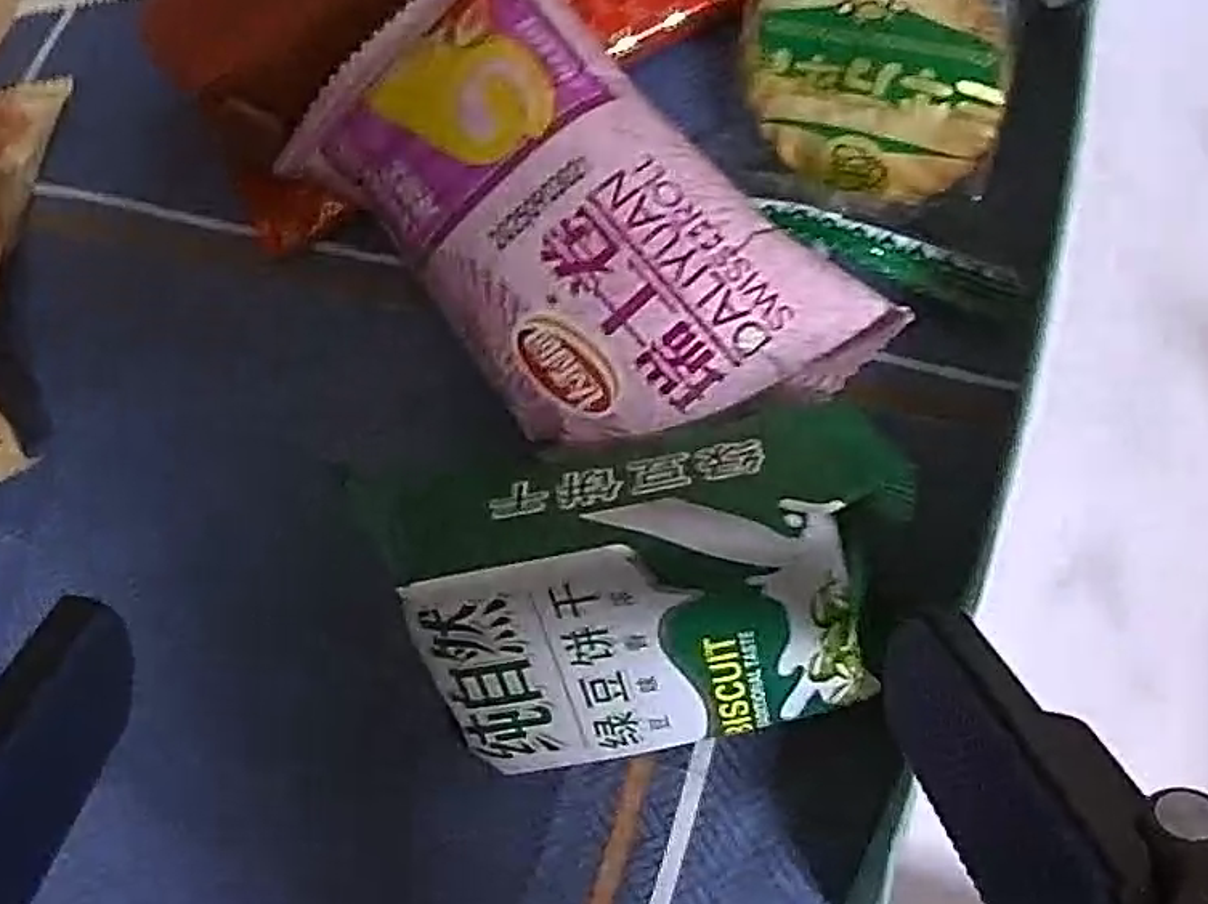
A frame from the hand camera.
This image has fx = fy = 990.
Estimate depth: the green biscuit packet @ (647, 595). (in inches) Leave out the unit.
5.0
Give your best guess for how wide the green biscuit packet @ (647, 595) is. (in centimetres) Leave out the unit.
6.1
